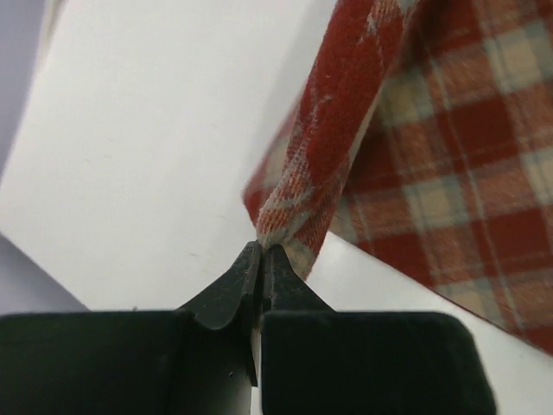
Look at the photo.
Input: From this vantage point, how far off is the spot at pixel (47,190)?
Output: 43.8 cm.
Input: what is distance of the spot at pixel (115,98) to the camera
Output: 38.7 cm.
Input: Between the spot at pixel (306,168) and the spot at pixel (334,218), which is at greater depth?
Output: The spot at pixel (334,218).
